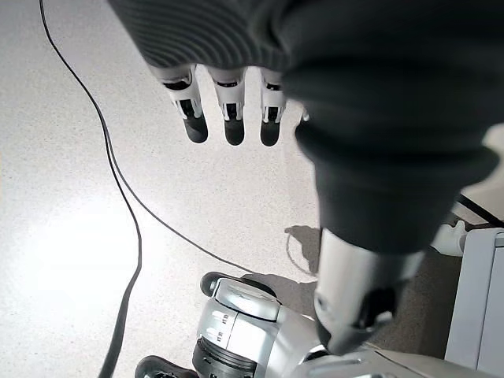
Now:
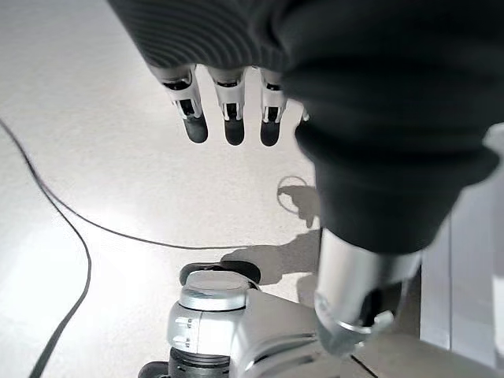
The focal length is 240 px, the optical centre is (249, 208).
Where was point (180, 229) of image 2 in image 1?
[214, 235]
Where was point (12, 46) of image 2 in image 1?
[122, 51]
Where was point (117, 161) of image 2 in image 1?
[178, 162]
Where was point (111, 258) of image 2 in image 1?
[147, 244]
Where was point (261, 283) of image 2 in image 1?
hidden
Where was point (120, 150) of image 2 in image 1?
[182, 153]
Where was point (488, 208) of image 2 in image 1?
out of view
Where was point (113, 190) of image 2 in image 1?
[166, 185]
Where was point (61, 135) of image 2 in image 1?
[139, 129]
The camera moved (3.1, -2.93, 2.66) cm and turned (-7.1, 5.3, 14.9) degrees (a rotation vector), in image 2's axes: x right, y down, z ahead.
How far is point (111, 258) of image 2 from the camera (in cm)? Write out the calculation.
In image 1: (147, 244)
Lens distortion: small
Corrected for the turn = (147, 244) rotated by (7.1, -5.3, -14.9) degrees = (131, 244)
Disparity in x = 131 - 111 = 20 px
Pixels from centre = 131 - 249 = -118 px
Depth = (focal length * move right - pixels from centre * move ahead) / disparity = (240 * 3.1 - (-118) * 2.66) / 20 = (744 - (-313.88)) / 20 = 1057.88 / 20 = 52.9 cm
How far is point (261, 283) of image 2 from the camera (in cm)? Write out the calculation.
In image 1: hidden, so can't triangulate
Depth ≈ 60.4 cm
